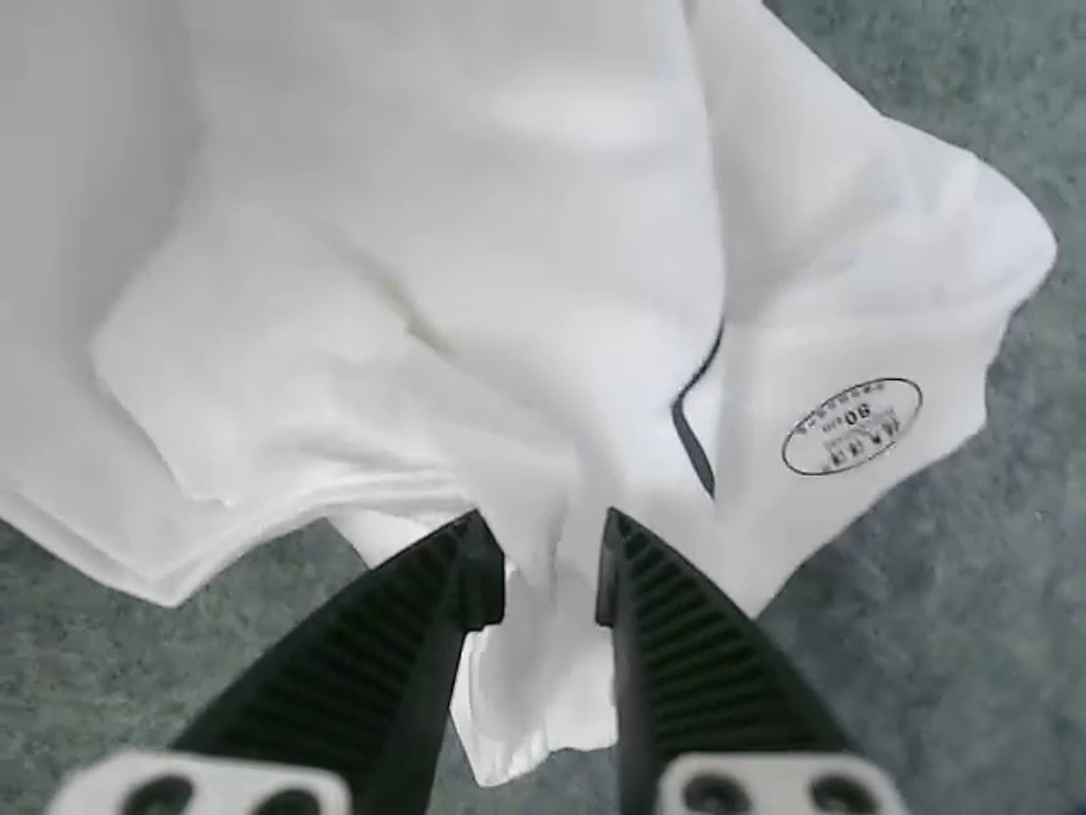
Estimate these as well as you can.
The actual length of the round printed label at [866, 420] is close to 0.032 m.
The depth at the round printed label at [866, 420] is 0.164 m.
